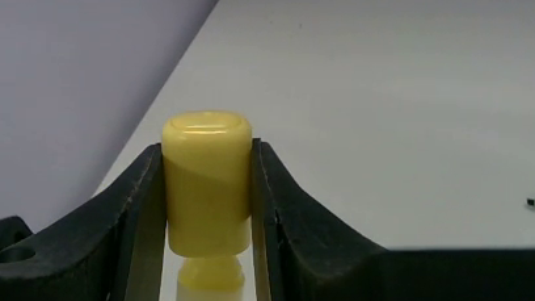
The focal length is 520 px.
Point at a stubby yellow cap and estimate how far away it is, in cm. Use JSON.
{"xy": [206, 145], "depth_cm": 13.4}
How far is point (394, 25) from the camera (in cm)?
59.6
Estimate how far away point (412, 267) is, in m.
0.033
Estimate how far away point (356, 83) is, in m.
0.574
